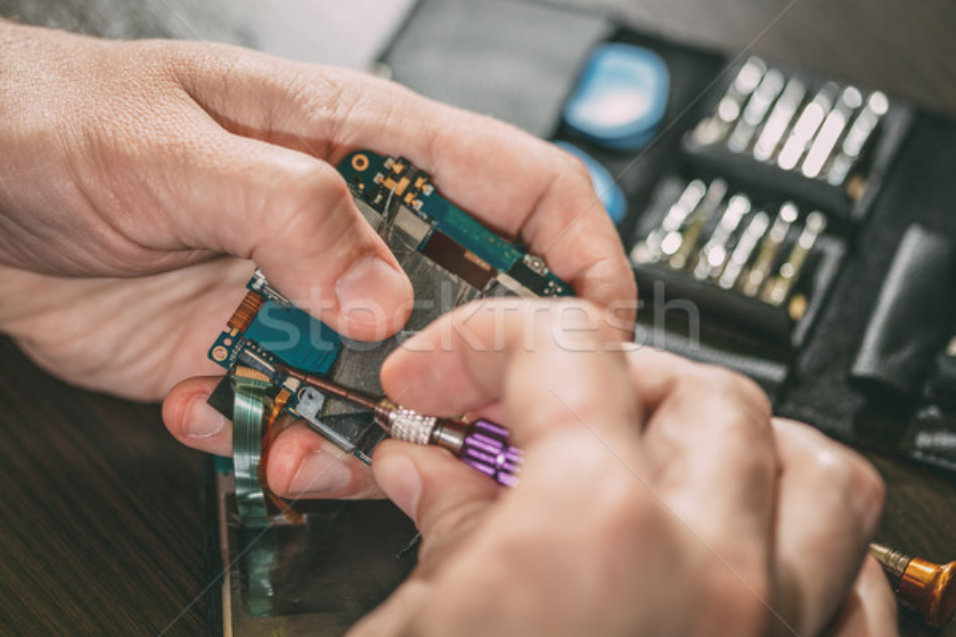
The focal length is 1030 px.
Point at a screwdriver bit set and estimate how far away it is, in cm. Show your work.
Location: (800, 136)
Endpoints: (701, 118), (894, 153)
Size in pixels = sqrt((894 - 701)^2 + (153 - 118)^2) = 196 px
Actual size ≈ 5.0 cm
Depth = focal length * actual size / size in pixels = 1030 * 5.0 / 196 = 26.3 cm
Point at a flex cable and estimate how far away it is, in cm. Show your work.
Location: (249, 449)
Endpoints: (247, 378), (250, 526)
Size in pixels = sqrt((250 - 247)^2 + (526 - 378)^2) = 148 px
Actual size ≈ 2.8 cm
Depth = focal length * actual size / size in pixels = 1030 * 2.8 / 148 = 19.5 cm
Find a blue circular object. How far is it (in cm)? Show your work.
Location: (620, 97)
Endpoints: (591, 139), (650, 51)
Size in pixels = sqrt((650 - 591)^2 + (139 - 51)^2) = 106 px
Actual size ≈ 2.7 cm
Depth = focal length * actual size / size in pixels = 1030 * 2.7 / 106 = 26.2 cm
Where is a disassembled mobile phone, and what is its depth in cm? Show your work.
Location: (321, 349)
Endpoints: (235, 432), (474, 218)
Size in pixels = sqrt((474 - 235)^2 + (432 - 218)^2) = 321 px
Actual size ≈ 6.1 cm
Depth = focal length * actual size / size in pixels = 1030 * 6.1 / 321 = 19.6 cm
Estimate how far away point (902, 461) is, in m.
0.219
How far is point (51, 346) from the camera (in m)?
0.217
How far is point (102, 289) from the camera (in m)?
0.224
